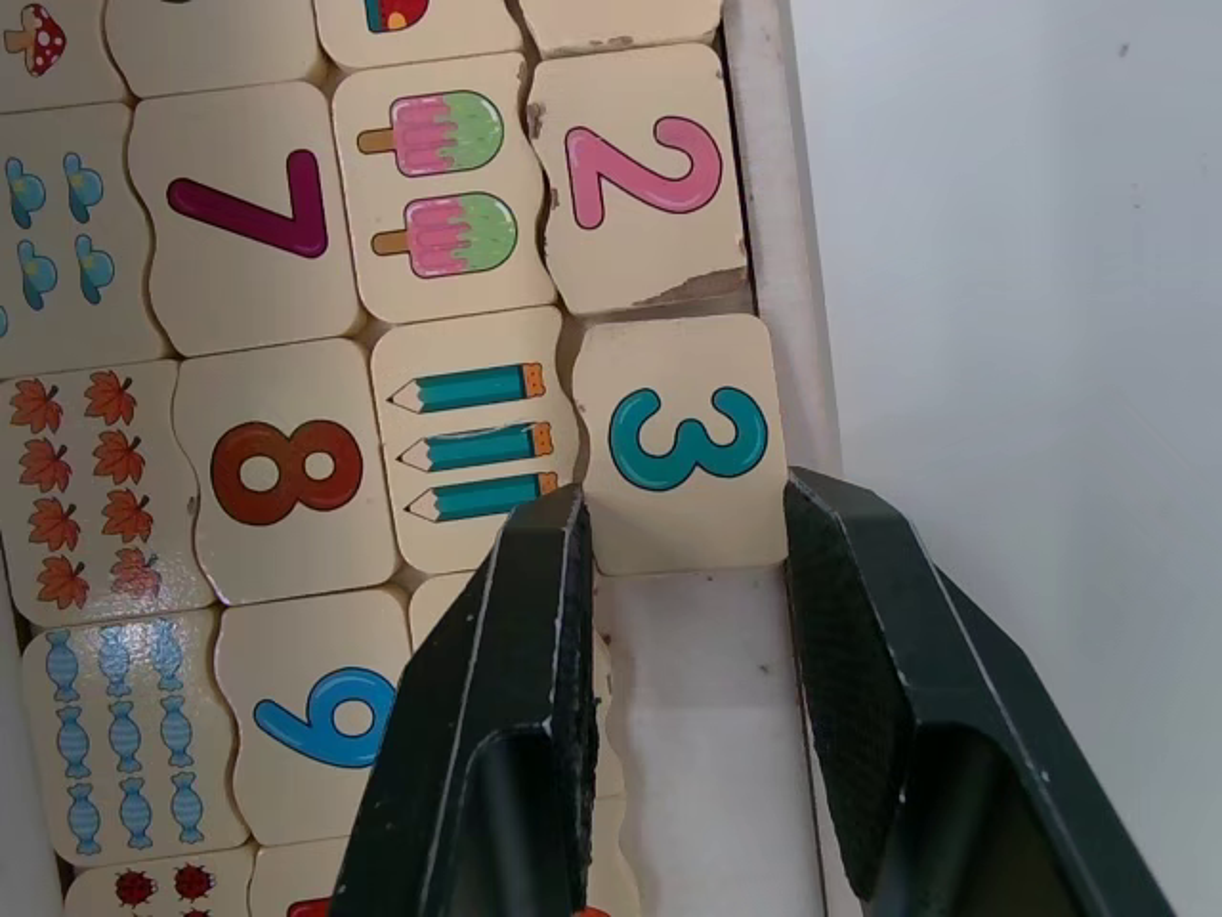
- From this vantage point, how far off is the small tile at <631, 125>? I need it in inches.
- about 4.1in
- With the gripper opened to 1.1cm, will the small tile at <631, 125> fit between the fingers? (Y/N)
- N
